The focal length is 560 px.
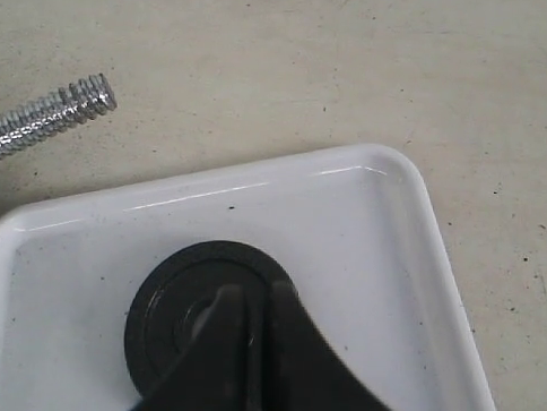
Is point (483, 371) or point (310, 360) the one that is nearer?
point (310, 360)

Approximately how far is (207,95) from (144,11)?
100 millimetres

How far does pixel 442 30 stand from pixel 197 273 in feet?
0.740

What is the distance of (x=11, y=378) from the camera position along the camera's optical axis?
0.303 meters

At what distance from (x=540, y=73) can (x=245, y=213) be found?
7.82 inches

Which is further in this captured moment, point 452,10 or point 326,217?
point 452,10

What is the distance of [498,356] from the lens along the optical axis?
0.277 m

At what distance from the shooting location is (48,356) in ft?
1.001

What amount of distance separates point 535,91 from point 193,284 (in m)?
0.231

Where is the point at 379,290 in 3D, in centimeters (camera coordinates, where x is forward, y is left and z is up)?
(29.7, -5.5, -4.4)

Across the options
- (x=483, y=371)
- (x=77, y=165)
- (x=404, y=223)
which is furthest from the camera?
(x=77, y=165)

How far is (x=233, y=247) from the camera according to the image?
0.304 m

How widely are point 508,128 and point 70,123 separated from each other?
0.249 meters

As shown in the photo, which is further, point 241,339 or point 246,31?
point 246,31

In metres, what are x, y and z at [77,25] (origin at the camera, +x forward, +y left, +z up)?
(0.414, 0.149, 0.136)

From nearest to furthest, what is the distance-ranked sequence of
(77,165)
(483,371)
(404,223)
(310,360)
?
1. (310,360)
2. (483,371)
3. (404,223)
4. (77,165)

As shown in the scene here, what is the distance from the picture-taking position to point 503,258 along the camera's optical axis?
29.7cm

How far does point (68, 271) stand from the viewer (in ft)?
1.069

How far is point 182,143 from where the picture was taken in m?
0.355

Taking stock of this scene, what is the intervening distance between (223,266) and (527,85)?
0.212 metres

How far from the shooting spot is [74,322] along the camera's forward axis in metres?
0.312

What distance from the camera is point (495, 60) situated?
35.1cm

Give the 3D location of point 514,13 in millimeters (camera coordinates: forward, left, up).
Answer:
(365, -157, 126)
